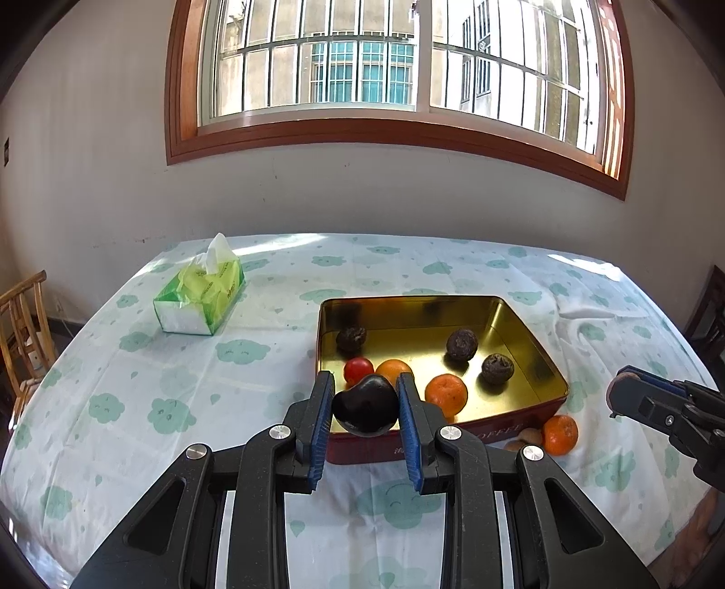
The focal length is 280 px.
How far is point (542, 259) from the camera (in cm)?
59.0
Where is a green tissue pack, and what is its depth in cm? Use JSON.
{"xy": [197, 299], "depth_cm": 31.0}
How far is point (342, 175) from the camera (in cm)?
67.0
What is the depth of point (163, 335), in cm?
32.0
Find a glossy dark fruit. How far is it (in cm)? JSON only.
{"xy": [366, 410], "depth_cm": 10.6}
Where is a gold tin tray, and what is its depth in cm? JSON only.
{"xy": [411, 330], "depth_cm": 35.6}
